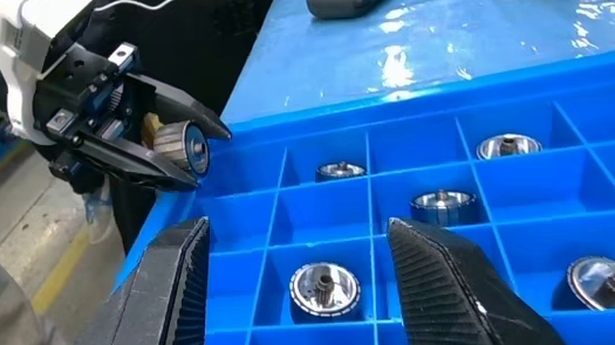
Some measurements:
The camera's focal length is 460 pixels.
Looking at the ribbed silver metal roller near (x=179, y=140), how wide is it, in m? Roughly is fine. roughly 0.04 m
